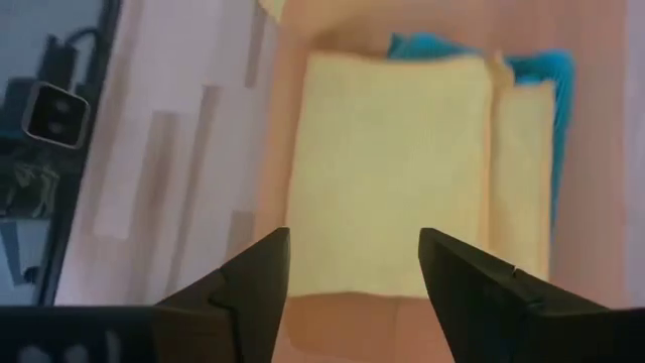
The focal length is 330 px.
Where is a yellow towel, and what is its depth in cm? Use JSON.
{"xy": [390, 176], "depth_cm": 20.6}
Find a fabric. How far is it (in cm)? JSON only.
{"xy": [547, 66], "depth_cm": 19.4}
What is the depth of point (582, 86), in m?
0.230
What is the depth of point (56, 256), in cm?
27.1
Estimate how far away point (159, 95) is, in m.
0.279
